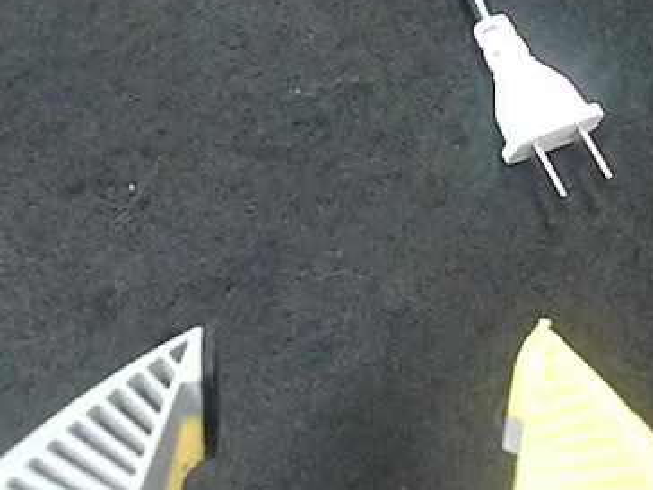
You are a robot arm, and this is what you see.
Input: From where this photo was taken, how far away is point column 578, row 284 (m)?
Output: It's roughly 0.205 meters from the lens.
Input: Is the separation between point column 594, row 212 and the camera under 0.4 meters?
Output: yes
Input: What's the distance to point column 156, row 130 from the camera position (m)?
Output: Its depth is about 0.202 meters.
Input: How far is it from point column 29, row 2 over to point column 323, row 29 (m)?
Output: 0.078 meters
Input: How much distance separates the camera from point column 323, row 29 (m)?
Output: 0.216 meters, roughly.
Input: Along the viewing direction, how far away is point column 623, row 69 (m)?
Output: 0.225 meters, roughly.
